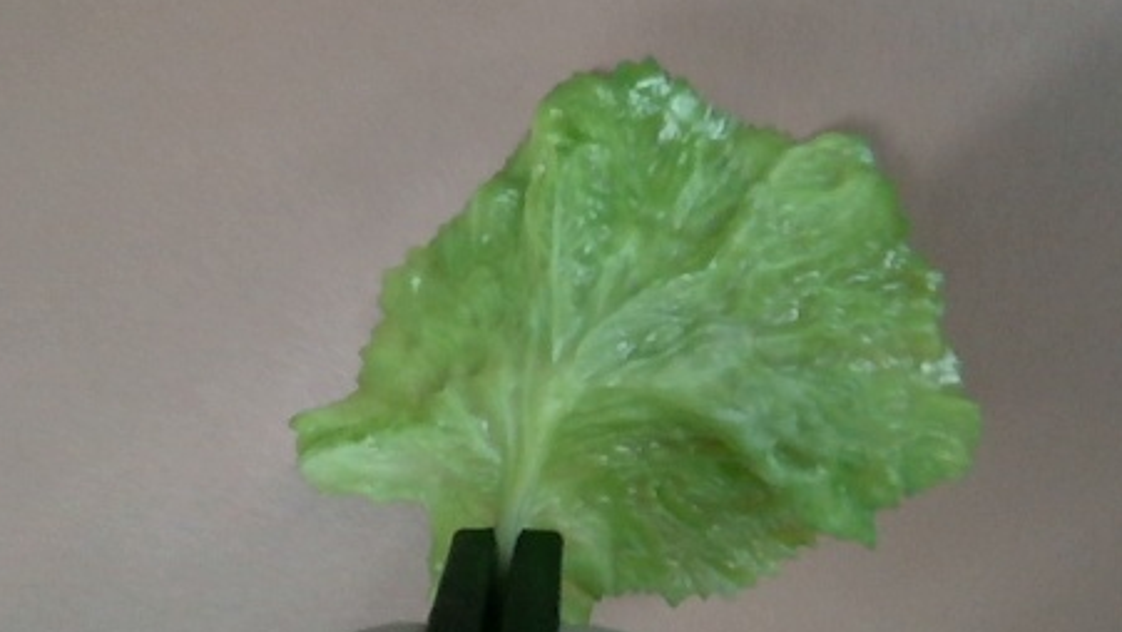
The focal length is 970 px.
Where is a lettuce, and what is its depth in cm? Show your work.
Location: (670, 354)
Edge pixels: (448, 223), (889, 504)
Size in the image = √((889 - 448)² + (504 - 223)²) = 523 px
True size ≈ 10.1 cm
Depth = focal length · true size / size in the image = 970 · 10.1 / 523 = 18.7 cm
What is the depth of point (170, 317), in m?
0.237
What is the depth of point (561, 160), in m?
0.185
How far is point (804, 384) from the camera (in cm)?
17.6
